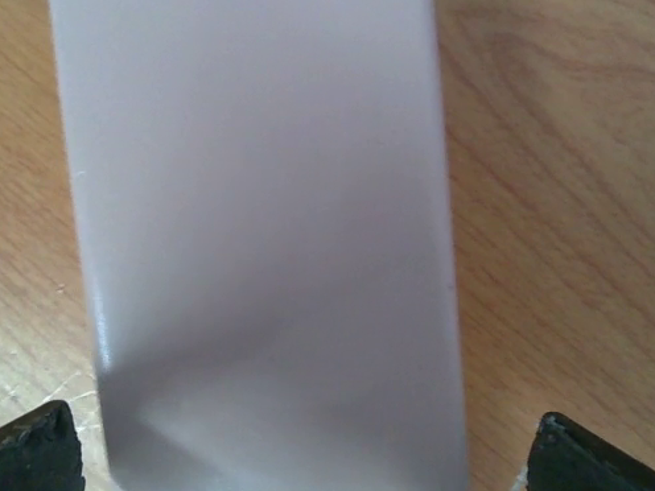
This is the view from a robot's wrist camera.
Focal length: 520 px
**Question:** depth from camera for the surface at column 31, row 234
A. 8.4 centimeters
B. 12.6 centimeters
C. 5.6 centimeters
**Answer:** B

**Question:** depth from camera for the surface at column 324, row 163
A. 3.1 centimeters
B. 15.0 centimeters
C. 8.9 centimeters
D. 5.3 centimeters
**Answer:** C

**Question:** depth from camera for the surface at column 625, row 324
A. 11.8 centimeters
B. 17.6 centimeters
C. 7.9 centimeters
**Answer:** A

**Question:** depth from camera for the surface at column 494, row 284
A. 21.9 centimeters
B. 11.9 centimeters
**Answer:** B

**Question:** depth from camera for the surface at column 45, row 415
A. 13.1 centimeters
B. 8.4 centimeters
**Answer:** B

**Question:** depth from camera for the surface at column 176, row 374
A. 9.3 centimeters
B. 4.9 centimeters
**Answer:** A

